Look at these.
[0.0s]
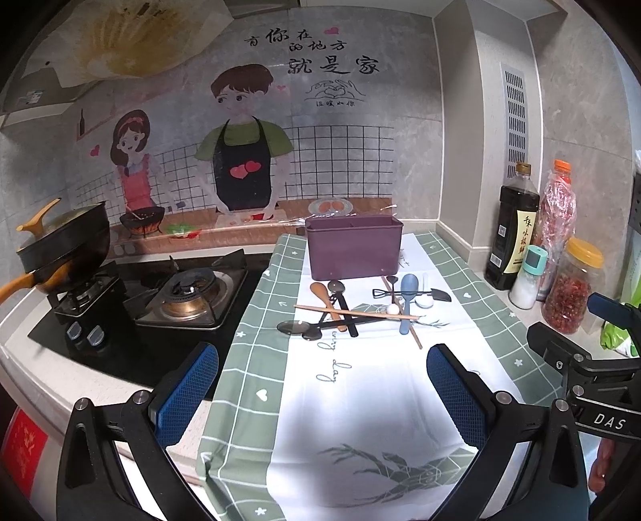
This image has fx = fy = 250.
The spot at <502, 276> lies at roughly 40.5 centimetres from the camera.
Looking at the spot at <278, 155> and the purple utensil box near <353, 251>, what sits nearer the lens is the purple utensil box near <353, 251>.
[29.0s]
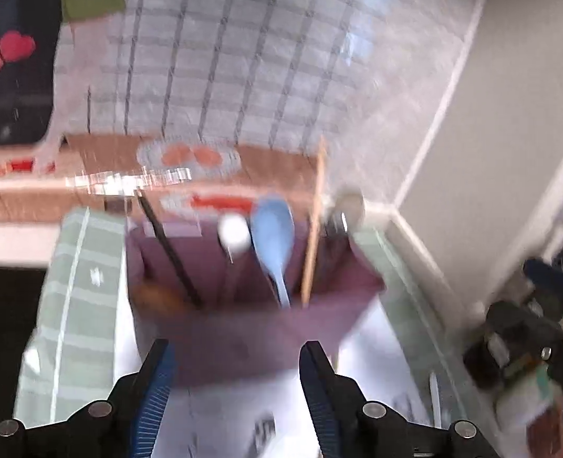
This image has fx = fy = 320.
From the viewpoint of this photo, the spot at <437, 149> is 40.7 centimetres away.
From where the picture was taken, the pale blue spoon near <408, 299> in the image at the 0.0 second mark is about 41.9 centimetres away.
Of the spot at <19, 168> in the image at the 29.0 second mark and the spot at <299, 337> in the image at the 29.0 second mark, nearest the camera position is the spot at <299, 337> in the image at the 29.0 second mark.
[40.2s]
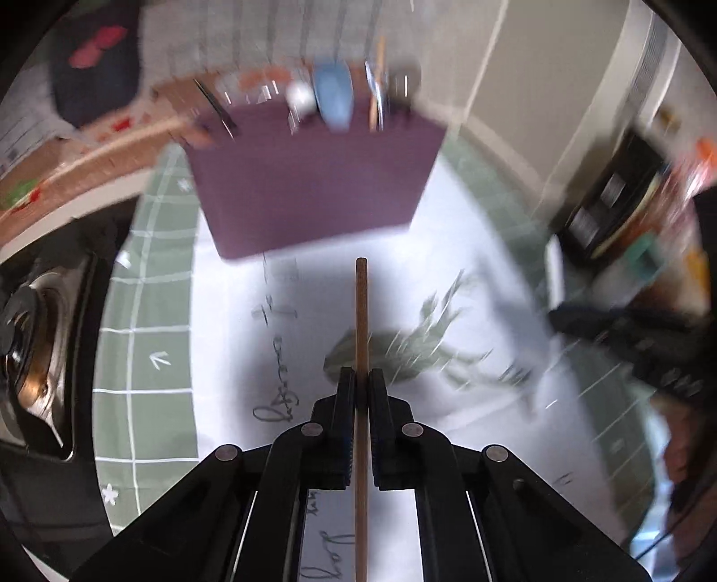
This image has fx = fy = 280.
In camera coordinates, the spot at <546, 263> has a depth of 25.1 centimetres.
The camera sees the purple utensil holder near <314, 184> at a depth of 18.0 centimetres.
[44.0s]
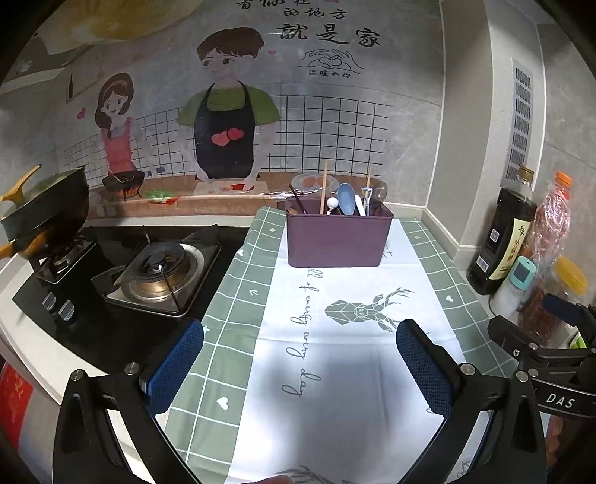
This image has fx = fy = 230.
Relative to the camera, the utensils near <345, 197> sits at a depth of 42.0 centimetres.
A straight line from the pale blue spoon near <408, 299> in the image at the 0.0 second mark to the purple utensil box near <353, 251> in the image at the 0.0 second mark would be 13.4 centimetres long.
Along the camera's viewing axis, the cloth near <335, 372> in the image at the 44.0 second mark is 24.9 centimetres out.
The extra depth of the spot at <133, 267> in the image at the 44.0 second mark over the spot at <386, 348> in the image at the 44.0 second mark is 7.5 centimetres.
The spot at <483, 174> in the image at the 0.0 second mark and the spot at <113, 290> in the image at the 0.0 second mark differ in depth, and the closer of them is the spot at <483, 174> in the image at the 0.0 second mark.
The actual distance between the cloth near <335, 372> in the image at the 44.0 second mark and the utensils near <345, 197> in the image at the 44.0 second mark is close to 30.5 centimetres.
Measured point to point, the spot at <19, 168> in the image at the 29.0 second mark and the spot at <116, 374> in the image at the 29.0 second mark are 25.7 centimetres apart.
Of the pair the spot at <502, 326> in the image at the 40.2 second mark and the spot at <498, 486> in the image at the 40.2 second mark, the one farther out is the spot at <502, 326> in the image at the 40.2 second mark.
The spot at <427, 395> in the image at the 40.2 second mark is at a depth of 17.3 centimetres.
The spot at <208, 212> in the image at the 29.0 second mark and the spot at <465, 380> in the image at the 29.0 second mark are 36.9 centimetres apart.
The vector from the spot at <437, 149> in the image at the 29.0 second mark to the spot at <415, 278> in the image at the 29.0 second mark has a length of 18.1 centimetres.
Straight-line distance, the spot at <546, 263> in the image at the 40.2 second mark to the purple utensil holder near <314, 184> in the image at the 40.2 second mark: 25.1 centimetres.
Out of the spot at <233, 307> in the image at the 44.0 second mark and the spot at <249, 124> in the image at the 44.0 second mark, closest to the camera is the spot at <233, 307> in the image at the 44.0 second mark.
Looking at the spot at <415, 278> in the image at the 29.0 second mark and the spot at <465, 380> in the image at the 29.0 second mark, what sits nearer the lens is the spot at <465, 380> in the image at the 29.0 second mark.
